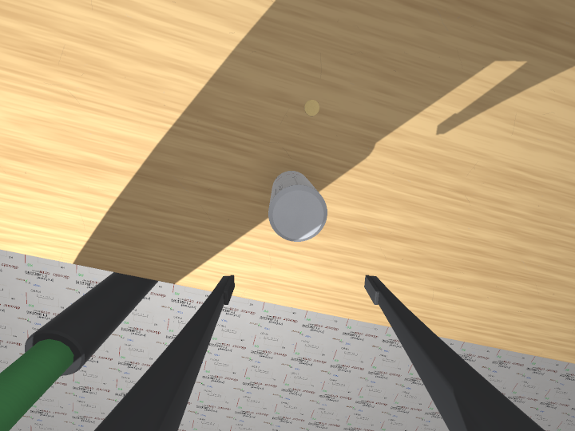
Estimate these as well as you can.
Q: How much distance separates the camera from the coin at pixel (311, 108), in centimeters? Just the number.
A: 31.2
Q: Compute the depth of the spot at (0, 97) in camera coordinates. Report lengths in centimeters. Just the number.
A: 29.9
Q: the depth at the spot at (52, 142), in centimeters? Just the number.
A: 31.5
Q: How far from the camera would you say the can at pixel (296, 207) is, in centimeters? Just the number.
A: 21.2
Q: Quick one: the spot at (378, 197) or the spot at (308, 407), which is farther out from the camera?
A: spot at (308, 407)
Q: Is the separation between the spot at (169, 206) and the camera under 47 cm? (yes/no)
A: Yes
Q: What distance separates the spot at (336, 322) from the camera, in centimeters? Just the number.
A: 125.4
